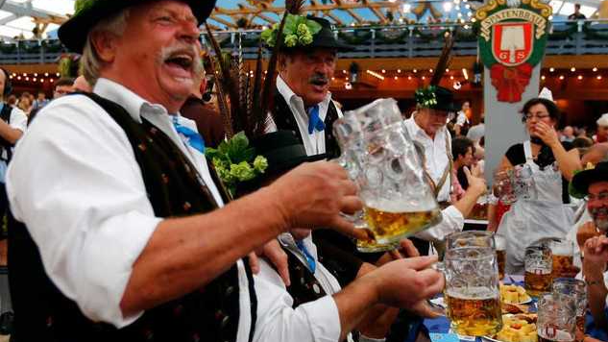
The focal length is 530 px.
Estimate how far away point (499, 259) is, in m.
2.082
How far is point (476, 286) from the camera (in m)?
1.181
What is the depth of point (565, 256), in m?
2.016
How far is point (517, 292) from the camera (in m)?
1.957
